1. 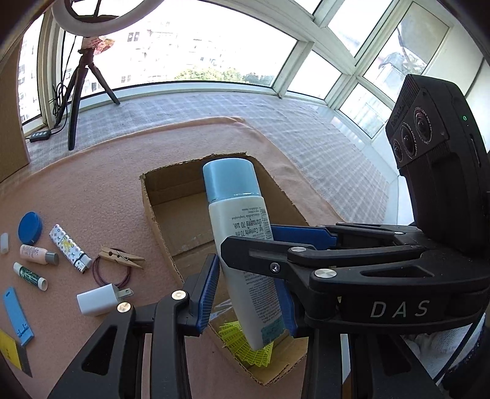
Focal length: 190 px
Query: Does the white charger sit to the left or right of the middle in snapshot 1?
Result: left
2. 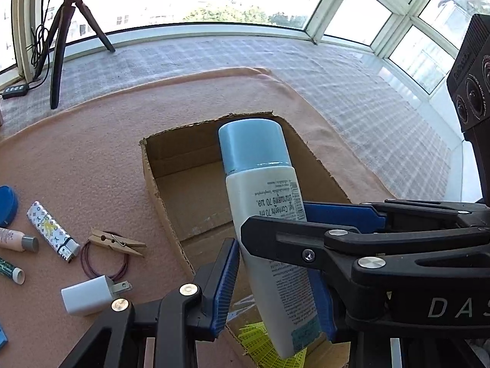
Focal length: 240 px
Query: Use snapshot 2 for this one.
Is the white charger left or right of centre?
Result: left
